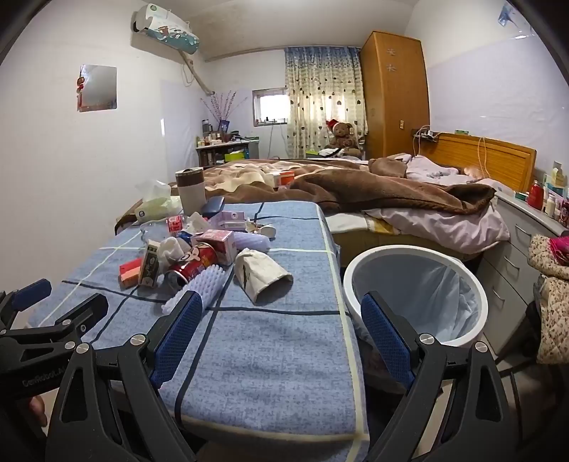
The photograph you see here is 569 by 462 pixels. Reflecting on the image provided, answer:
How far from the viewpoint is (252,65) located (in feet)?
7.42

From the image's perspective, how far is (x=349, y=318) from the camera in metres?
0.24

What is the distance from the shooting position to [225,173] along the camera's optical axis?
4.562ft

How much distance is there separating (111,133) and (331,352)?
6.063 feet

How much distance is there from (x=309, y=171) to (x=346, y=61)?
2.16m

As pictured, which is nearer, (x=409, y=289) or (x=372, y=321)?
(x=372, y=321)

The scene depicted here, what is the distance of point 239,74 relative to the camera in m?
2.34

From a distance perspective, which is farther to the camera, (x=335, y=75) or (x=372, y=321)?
(x=335, y=75)

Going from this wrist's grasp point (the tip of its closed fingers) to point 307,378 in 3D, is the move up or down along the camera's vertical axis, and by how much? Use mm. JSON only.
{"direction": "down", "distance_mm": 96}

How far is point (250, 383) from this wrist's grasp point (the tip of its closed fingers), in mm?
111

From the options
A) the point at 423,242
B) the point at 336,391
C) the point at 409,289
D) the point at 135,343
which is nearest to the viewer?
the point at 135,343

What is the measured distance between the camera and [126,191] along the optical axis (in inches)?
55.88

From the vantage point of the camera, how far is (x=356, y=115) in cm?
232.5

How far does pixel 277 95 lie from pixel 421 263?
112.79 inches

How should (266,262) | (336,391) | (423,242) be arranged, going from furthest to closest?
1. (423,242)
2. (266,262)
3. (336,391)

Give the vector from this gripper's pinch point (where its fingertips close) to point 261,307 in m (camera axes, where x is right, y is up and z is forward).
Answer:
(-0.023, -0.053, 0.137)

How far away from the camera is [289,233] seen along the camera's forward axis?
0.46m

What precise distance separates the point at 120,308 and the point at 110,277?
0.375 ft

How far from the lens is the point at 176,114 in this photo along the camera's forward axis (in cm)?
192.2

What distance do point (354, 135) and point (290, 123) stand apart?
0.82 m

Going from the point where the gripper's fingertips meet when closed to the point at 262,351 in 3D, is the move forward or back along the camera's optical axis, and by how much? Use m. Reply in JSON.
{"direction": "forward", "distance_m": 0.078}

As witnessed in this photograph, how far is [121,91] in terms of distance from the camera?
1102mm

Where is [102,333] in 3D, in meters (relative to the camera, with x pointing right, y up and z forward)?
(-0.241, -0.132, 0.205)

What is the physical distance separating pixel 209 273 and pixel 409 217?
70.4cm

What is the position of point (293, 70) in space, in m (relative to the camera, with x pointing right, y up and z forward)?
(0.181, 2.112, 2.208)

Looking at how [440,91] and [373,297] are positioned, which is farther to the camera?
[440,91]

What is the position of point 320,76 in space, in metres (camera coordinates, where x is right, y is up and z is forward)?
(0.527, 2.032, 2.200)
